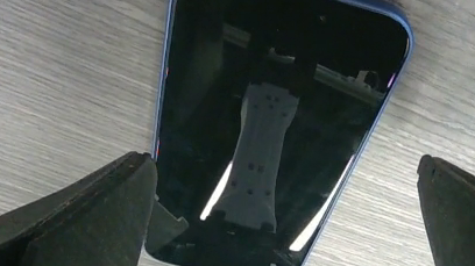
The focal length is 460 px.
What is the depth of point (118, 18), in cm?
14.2
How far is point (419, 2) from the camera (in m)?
0.134
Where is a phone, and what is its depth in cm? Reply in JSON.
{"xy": [283, 66], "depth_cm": 14.8}
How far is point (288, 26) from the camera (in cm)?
13.7
